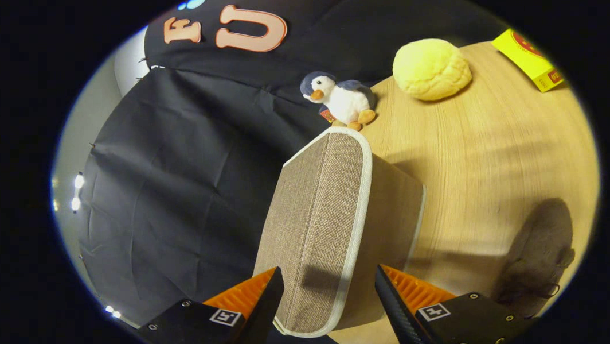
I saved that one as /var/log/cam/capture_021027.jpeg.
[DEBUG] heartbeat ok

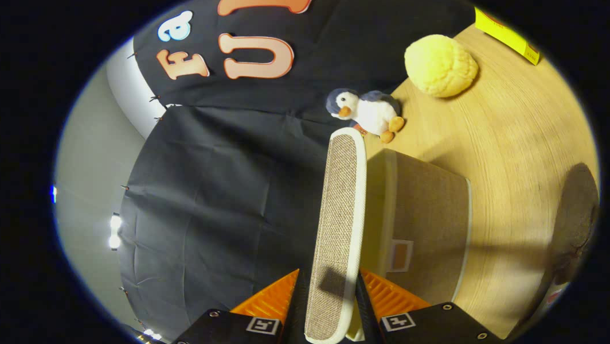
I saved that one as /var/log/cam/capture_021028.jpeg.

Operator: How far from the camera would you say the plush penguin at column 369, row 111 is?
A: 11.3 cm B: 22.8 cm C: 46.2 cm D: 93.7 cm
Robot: C
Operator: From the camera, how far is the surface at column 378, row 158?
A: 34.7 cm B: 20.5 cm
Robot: B
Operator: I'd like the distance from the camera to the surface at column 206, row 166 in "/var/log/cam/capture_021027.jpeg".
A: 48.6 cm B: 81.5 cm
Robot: B
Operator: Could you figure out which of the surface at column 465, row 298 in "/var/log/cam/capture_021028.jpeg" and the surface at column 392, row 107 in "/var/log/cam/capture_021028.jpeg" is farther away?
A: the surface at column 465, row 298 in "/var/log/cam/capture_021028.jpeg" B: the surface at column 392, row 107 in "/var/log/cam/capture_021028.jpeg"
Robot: B
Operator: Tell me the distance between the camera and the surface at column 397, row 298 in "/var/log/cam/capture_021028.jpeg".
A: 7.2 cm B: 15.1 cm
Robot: A
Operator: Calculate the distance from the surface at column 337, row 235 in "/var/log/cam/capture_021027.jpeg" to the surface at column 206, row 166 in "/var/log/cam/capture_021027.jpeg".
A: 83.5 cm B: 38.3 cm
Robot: A
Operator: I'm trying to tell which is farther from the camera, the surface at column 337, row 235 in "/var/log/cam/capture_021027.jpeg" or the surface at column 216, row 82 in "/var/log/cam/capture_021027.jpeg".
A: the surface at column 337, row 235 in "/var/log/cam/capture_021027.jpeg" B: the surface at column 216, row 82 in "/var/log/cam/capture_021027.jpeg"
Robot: B
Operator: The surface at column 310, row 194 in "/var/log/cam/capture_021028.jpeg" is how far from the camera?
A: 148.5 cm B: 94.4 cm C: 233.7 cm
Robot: B
